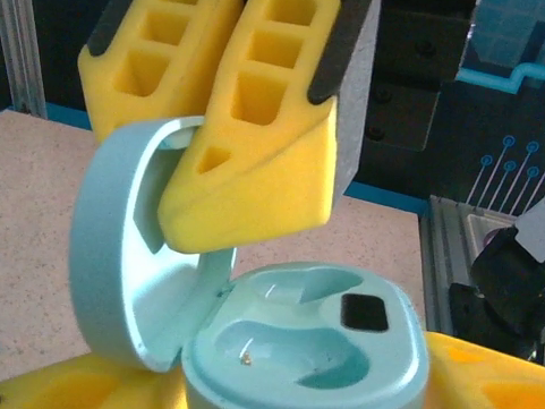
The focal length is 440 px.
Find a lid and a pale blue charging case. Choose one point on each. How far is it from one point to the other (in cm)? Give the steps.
Lid: pixel (119, 250), depth ≈ 5.2 cm
Pale blue charging case: pixel (306, 376), depth ≈ 6.6 cm
Gap in the image plane ≈ 3.1 cm
Depth gap = 6.6 - 5.2 = 1.4 cm
Distance = √(gap in the image plane² + depth gap²) = √(3.1² + 1.4²) = 3.4 cm
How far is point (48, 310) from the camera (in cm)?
42.6
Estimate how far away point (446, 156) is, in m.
0.69
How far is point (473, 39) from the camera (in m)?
0.61
